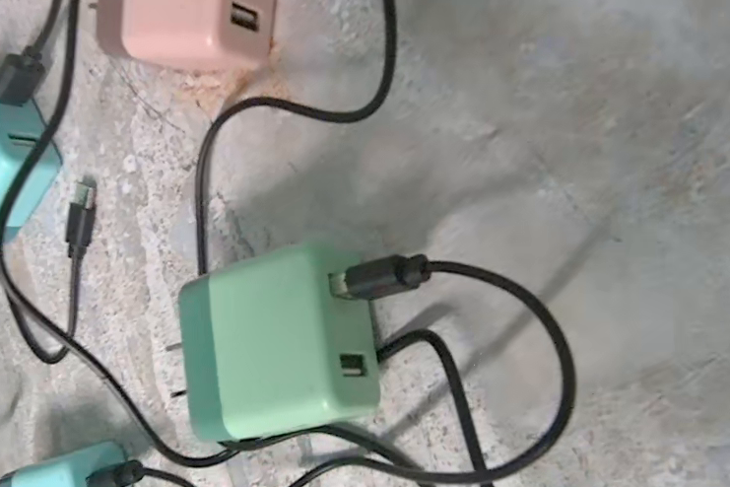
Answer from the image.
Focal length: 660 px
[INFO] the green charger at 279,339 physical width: 5 cm
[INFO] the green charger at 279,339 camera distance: 16 cm
